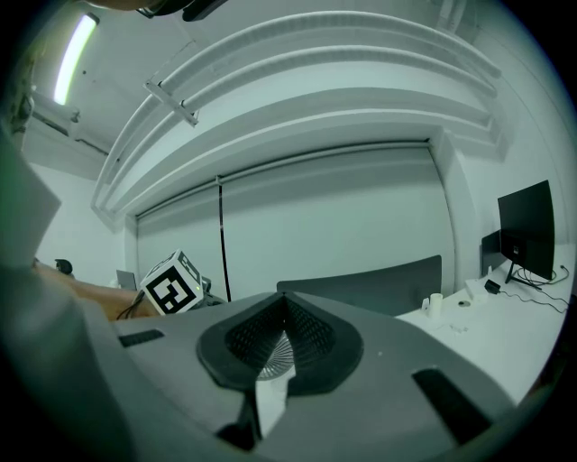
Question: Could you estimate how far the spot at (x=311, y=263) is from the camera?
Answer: 82 cm

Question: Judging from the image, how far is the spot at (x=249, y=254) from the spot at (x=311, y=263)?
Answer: 43 cm

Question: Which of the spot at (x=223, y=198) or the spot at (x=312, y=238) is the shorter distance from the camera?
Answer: The spot at (x=312, y=238)

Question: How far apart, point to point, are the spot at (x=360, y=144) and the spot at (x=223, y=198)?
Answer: 110 cm

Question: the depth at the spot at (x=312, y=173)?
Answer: 88 cm

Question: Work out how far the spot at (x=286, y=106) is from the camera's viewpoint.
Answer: 70 cm

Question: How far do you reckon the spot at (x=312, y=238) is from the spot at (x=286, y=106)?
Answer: 86 cm

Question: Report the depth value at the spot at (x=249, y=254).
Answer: 92 cm

